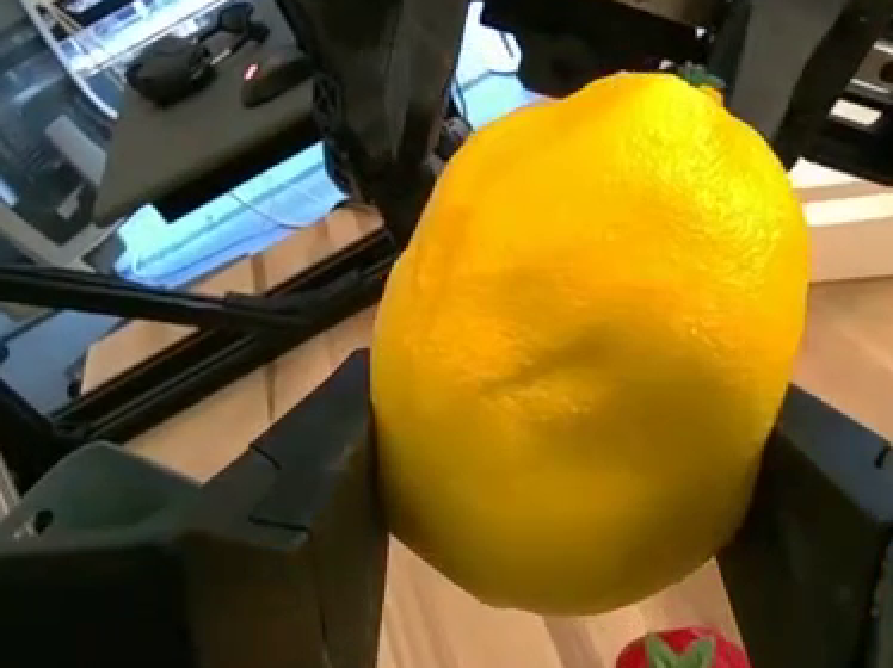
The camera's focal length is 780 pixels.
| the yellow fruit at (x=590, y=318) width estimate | 4 cm |
